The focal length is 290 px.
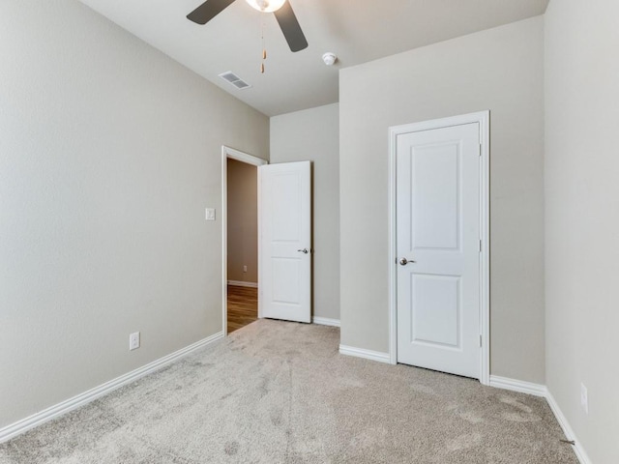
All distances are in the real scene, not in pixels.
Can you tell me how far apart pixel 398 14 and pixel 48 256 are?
9.39 ft

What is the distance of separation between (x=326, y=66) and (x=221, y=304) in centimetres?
268

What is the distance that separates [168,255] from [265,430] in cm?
167

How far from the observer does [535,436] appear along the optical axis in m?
1.66

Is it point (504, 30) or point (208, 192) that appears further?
point (208, 192)

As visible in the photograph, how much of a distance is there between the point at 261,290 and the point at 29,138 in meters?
2.81

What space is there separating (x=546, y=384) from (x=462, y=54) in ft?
8.34

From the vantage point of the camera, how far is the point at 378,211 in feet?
8.66

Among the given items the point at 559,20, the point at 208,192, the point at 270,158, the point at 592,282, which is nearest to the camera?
the point at 592,282

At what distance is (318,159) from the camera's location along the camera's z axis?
378cm

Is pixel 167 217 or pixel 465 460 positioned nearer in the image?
pixel 465 460

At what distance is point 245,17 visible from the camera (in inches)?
83.4

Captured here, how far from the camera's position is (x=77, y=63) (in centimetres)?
198

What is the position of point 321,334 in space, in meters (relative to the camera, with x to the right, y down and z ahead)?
(0.14, 1.18, 3.34)

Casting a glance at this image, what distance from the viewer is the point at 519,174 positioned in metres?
2.13

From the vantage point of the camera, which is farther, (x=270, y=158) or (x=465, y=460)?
(x=270, y=158)

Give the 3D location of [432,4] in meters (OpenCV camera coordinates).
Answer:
(0.84, -1.55, 1.98)

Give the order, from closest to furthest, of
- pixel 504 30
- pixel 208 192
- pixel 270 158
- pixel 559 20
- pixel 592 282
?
pixel 592 282
pixel 559 20
pixel 504 30
pixel 208 192
pixel 270 158

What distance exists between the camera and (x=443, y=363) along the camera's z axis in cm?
241

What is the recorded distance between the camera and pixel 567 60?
5.53 ft

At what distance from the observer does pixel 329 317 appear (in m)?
3.71

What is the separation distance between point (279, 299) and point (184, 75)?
9.01 ft

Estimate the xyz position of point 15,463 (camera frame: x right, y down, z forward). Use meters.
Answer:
(-1.50, 1.19, 1.49)
